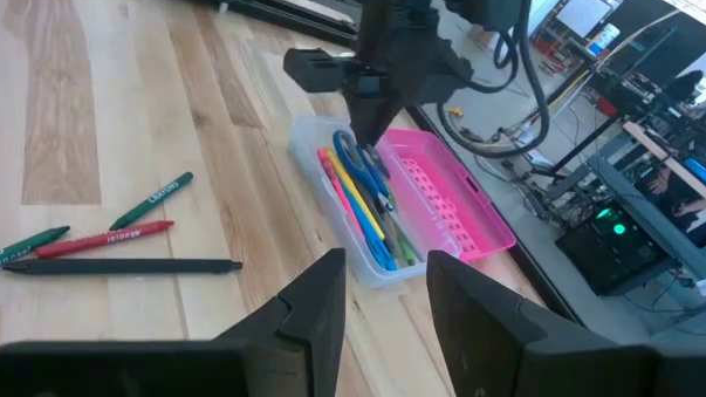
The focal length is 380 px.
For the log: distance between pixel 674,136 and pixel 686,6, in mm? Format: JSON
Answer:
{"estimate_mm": 860}
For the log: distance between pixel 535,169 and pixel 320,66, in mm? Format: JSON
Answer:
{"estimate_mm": 3256}
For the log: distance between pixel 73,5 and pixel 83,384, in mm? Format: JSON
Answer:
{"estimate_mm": 541}
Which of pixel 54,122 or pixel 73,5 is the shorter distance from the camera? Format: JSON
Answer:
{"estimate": "pixel 54,122"}
